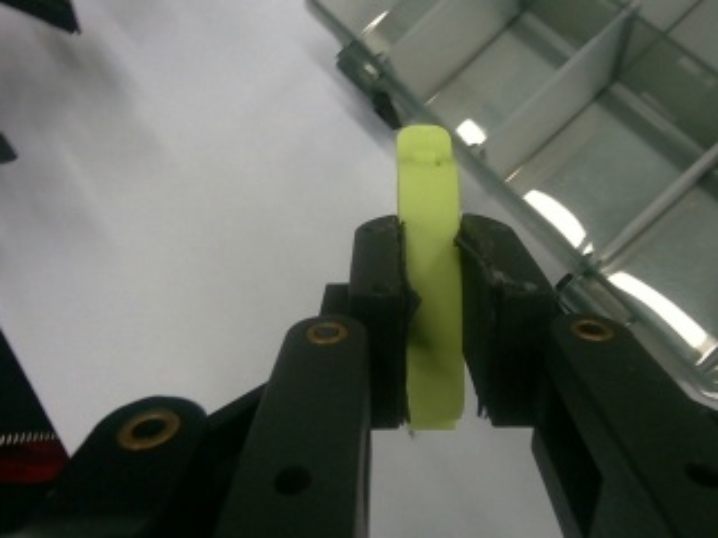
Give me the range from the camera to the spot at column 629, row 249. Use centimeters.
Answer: 16.7 cm
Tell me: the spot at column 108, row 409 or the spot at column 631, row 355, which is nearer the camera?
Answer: the spot at column 631, row 355
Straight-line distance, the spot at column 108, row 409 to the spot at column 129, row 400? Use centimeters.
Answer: 1.2 cm
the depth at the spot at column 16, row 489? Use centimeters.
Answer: 24.2 cm
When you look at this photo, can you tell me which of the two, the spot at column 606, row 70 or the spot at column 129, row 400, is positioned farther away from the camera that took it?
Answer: the spot at column 129, row 400
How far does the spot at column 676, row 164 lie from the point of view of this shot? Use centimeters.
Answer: 16.6 cm
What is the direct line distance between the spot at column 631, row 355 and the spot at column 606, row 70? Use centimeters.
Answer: 13.9 cm
